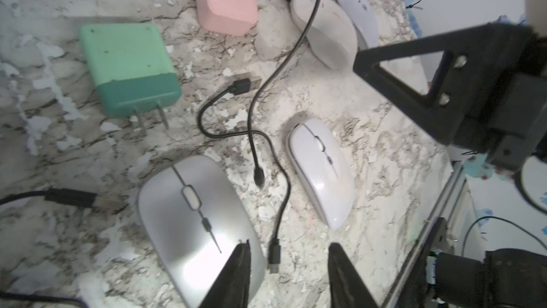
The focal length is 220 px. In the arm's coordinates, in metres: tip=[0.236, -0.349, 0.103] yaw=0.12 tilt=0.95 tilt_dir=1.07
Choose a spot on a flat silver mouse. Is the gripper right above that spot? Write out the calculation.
Flat silver mouse: pixel (199, 226)
Going straight down, the gripper lands at: (222, 229)
Gap right in the picture ~ -0.015 m
Gap up in the picture ~ 0.004 m
Picture right, in the arm's axes = (cos(yaw), sin(yaw)) = (cos(0.12), sin(0.12)) = (0.993, 0.120)
Picture up, in the arm's axes = (-sin(yaw), cos(yaw)) = (-0.120, 0.993)
Move = gap right * picture right + gap up * picture up = -0.015 * (0.993, 0.120) + 0.004 * (-0.120, 0.993) = (-0.015, 0.002) m
Target = tip + move = (0.236, -0.349) + (-0.015, 0.002) = (0.221, -0.347) m
Length of the move = sqrt((-0.015)**2 + 0.002**2) = 0.015 m
Lined up (within 0.02 m)? 0.015 < 0.02, so yes
